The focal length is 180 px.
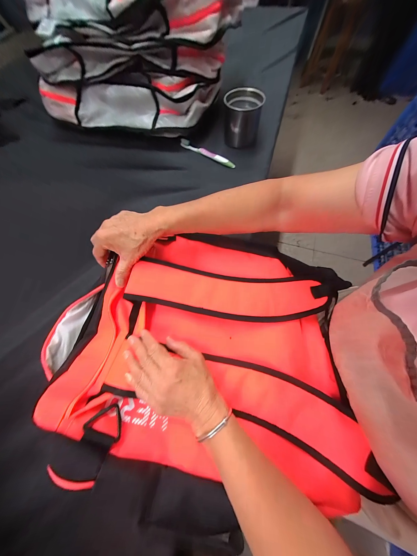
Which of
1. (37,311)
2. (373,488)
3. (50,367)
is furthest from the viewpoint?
(37,311)

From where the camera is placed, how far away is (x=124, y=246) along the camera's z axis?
11.06 inches

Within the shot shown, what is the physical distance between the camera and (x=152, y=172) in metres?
0.482

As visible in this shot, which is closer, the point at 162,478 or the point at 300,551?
the point at 300,551

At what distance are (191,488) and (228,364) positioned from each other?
155mm

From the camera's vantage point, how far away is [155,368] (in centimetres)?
24.3

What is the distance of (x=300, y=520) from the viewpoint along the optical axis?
183 mm

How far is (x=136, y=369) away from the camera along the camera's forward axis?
0.826 feet

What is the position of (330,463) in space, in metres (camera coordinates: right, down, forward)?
(0.161, 0.245, 0.232)

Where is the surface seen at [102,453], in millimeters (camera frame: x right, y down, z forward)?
(-134, 222, 221)

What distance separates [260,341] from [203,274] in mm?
153

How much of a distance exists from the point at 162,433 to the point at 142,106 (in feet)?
2.450

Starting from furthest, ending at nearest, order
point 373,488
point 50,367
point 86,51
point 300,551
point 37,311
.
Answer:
1. point 86,51
2. point 37,311
3. point 50,367
4. point 373,488
5. point 300,551

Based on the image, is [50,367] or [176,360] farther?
[50,367]

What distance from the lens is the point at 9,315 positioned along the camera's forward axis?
0.356m

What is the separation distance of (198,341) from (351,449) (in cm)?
24.7

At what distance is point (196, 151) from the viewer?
0.508 m

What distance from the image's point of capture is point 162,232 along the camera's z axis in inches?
11.02

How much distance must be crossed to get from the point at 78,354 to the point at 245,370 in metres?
0.272

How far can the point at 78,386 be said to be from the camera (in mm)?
249

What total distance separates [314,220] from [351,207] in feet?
0.151

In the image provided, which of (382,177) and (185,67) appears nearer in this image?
(382,177)

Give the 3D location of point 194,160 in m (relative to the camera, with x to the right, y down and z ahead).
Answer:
(-0.038, -0.330, 0.492)
